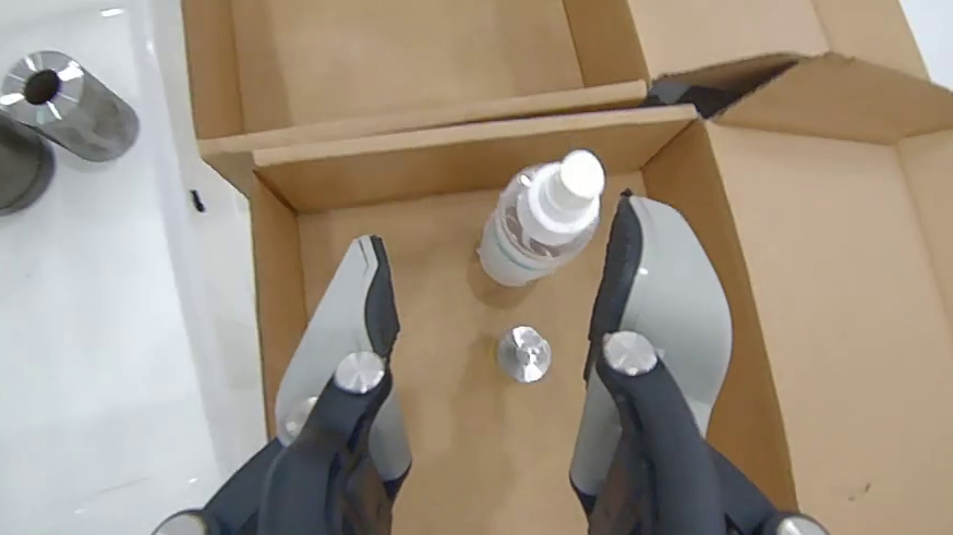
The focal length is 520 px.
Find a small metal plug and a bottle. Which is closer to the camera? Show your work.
Small metal plug: at (526, 355), depth ≈ 24.2 cm
Bottle: at (542, 222), depth ≈ 18.8 cm
Comparison: 18.8 < 24.2
Answer: bottle
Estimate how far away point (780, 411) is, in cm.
23.8
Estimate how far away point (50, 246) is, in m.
0.27
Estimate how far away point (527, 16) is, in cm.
33.2
